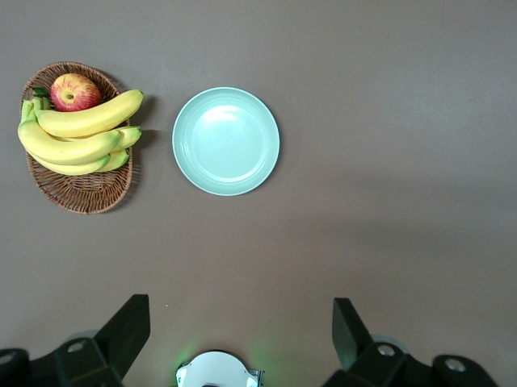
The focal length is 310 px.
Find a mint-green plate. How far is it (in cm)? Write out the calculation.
Position in the image: (224, 133)
Edges: (225, 87), (225, 195)
Size in the image = 195 - 87 = 108 px
Actual size ≈ 19.8 cm
Depth = focal length × actual size / size in the image = 310 × 19.8 / 108 = 56.8 cm
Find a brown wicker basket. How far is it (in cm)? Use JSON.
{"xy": [92, 193], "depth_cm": 62.8}
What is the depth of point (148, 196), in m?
0.63
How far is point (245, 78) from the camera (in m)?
0.57
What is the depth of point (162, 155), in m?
0.61
